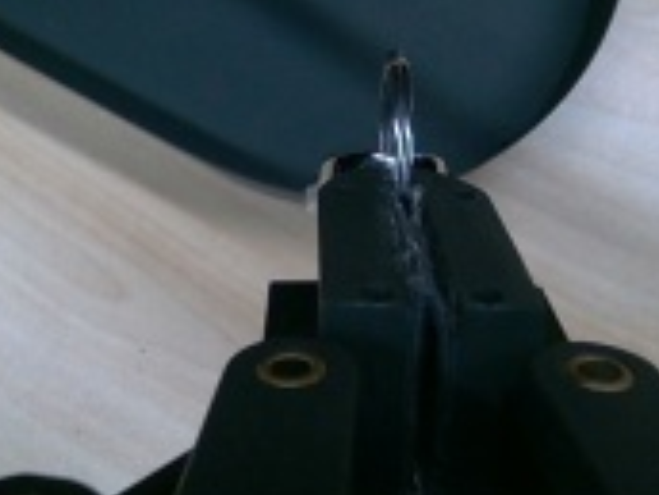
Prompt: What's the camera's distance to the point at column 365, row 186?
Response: 11.9 centimeters

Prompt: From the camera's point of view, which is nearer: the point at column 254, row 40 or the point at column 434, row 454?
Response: The point at column 434, row 454

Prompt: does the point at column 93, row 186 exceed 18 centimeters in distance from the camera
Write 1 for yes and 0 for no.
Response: 1

